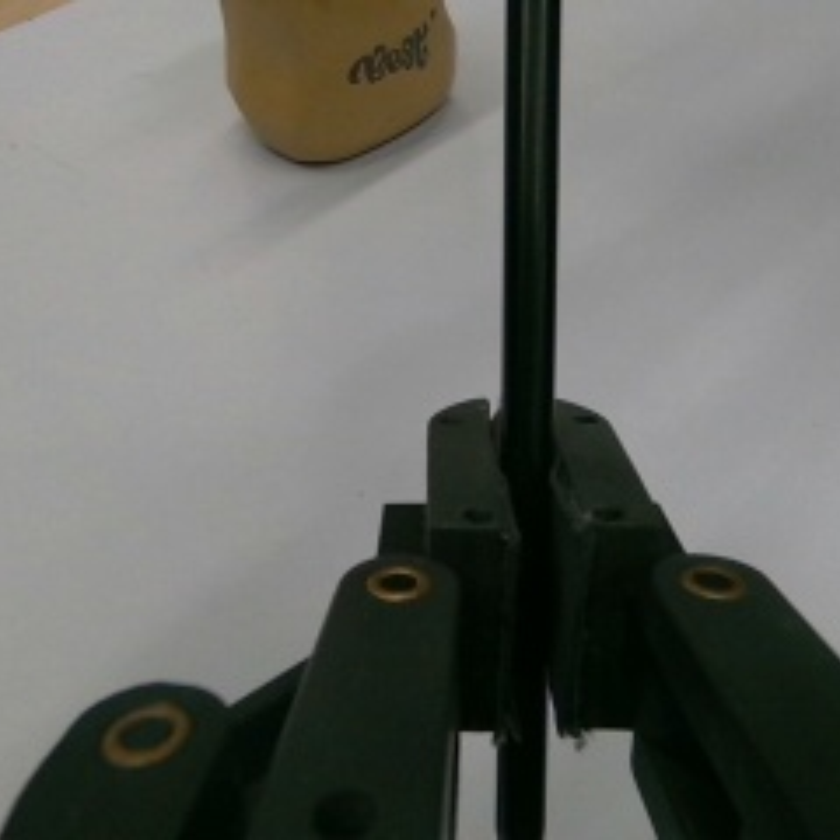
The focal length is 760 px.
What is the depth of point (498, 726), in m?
0.082
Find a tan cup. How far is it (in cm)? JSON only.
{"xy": [337, 61], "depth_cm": 24.5}
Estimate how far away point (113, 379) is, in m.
0.223
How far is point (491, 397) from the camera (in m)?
0.209
